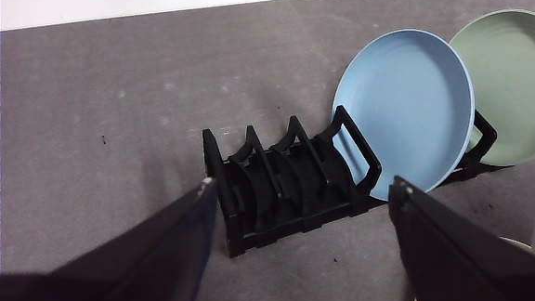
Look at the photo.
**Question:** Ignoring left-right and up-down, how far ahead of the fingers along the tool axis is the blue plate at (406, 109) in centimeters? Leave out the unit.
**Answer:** 36.0

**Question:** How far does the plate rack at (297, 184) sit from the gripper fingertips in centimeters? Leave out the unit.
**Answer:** 38.3

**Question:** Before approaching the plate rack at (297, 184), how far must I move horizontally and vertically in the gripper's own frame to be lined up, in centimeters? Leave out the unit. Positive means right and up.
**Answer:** (-0.8, -19.5)

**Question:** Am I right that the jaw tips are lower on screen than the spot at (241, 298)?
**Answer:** no

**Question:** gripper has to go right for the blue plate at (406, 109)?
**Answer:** yes

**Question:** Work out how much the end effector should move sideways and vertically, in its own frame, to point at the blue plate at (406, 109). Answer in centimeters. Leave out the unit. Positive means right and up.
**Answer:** (12.3, -10.9)

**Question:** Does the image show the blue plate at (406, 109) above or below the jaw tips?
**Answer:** above

